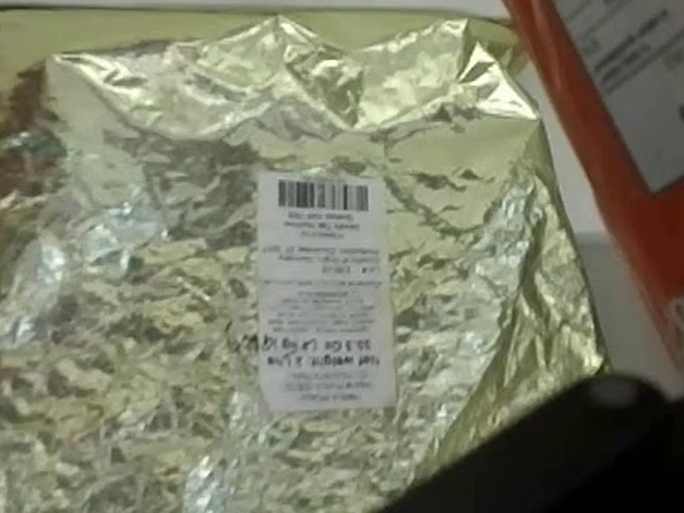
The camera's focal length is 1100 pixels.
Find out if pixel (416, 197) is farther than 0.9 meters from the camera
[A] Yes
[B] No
[B] No
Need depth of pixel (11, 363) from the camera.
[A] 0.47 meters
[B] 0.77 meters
[A] 0.47 meters
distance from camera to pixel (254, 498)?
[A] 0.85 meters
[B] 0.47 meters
[B] 0.47 meters
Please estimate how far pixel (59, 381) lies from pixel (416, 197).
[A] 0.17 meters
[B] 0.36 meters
[A] 0.17 meters
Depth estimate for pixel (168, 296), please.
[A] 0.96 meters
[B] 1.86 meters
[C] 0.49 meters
[C] 0.49 meters
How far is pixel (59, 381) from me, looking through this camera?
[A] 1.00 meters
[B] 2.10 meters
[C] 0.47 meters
[C] 0.47 meters
